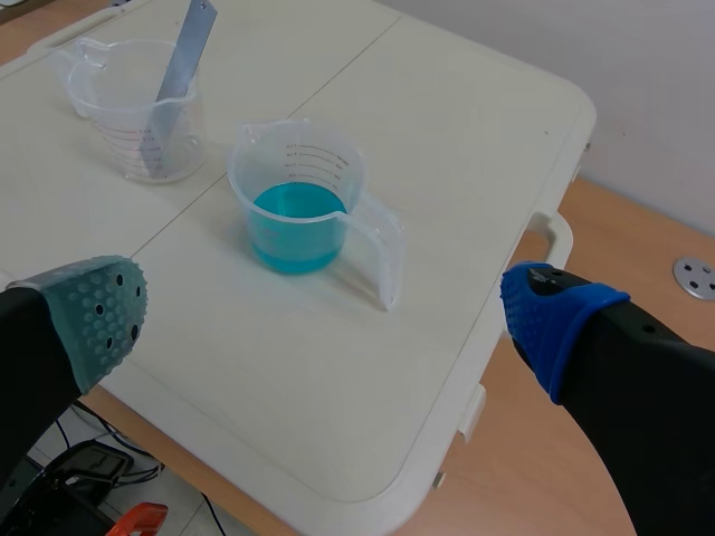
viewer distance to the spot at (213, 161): 0.41 m
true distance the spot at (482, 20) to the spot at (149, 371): 0.67 m
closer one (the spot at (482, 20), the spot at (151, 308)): the spot at (151, 308)
